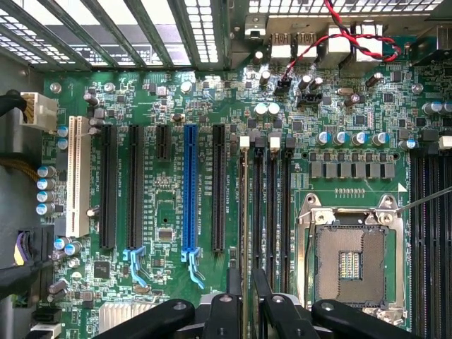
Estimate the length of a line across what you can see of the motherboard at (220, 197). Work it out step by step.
Actual size: about 27.2 cm
Opposite edges: (41, 202), (409, 193)
Apparent size = sqrt((409 - 41)^2 + (202 - 193)^2) = 368 px
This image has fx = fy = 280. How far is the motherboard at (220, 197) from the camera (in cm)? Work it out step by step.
Depth = focal length * actual size / apparent size = 280 * 27.2 / 368 = 20.7 cm
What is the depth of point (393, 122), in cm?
20.5
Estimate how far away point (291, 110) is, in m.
0.208
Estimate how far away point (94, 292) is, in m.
0.207
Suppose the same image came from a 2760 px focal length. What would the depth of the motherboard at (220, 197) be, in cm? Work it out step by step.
Depth = focal length * actual size / apparent size = 2760 * 27.2 / 368 = 204.0 cm
